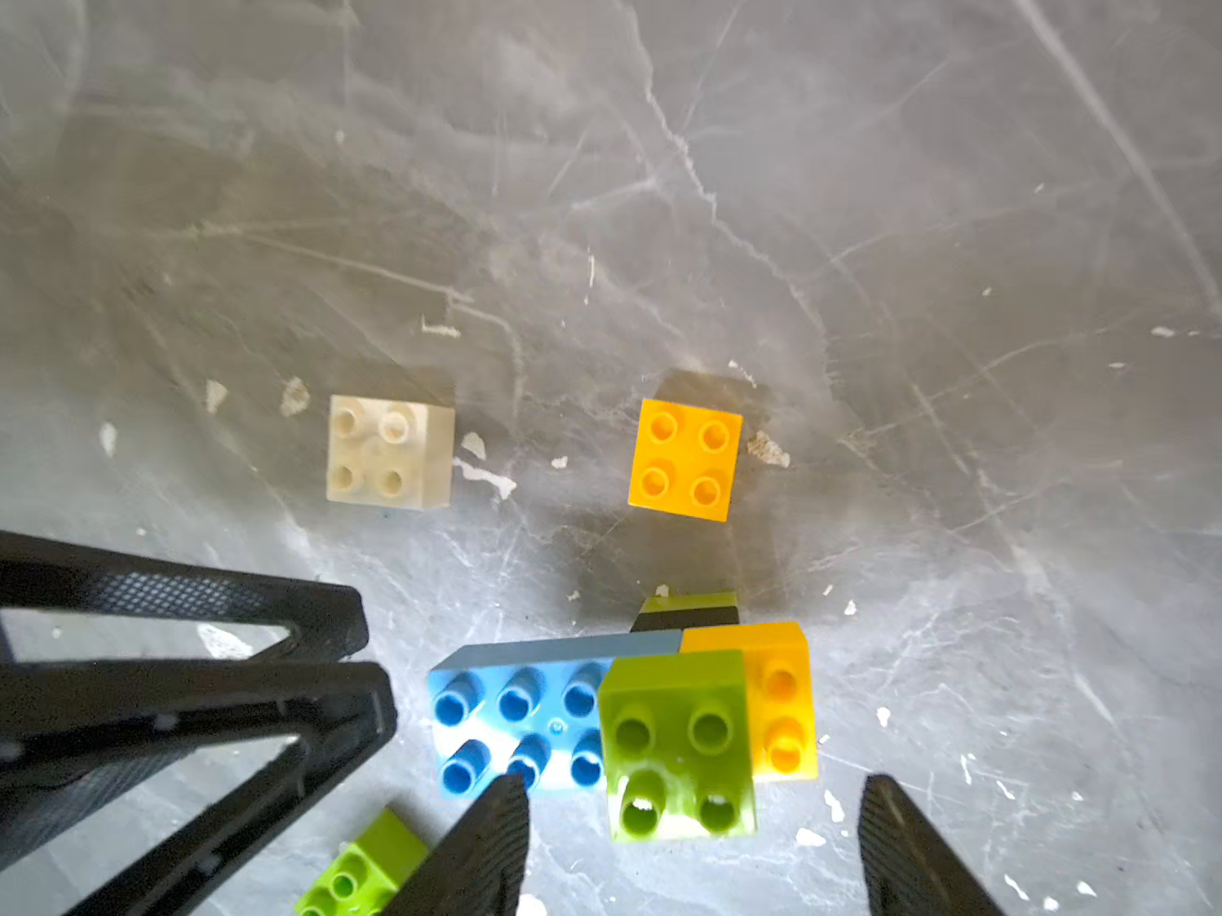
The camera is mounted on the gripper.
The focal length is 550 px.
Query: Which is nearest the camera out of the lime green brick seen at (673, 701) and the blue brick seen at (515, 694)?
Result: The lime green brick
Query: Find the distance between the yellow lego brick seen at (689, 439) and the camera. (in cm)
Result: 17.0 centimetres
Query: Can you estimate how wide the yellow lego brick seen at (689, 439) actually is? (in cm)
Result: 3.1 centimetres
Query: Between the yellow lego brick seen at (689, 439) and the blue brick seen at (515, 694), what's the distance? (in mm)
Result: 83 millimetres
